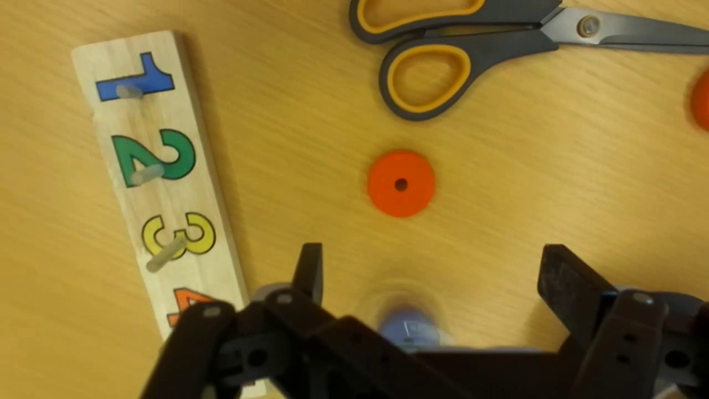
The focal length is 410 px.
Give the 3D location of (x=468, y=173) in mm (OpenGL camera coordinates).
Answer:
(63, 16, -228)

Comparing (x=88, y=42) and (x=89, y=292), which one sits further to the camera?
(x=89, y=292)

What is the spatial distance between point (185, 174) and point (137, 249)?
53 millimetres

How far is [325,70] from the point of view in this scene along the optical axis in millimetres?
214

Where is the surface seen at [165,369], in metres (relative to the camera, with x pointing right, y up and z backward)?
(-0.041, -0.036, -0.087)

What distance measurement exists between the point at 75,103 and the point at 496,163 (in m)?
0.231

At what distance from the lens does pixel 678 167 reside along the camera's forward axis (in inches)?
8.90

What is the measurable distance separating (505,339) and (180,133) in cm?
22.7

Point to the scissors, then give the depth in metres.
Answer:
[521, 42], 0.202 metres

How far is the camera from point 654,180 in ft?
0.749

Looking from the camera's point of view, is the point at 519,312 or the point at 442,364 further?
the point at 519,312

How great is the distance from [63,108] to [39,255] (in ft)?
0.298

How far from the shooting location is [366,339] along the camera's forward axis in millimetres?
90

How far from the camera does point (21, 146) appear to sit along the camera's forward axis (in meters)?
0.225

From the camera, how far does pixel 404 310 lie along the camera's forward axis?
24.9cm

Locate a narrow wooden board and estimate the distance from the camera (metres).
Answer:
(166, 199), 0.220 metres

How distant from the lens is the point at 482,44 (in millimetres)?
201

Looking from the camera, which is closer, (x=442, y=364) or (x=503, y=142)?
(x=442, y=364)

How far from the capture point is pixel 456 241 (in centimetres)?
23.9
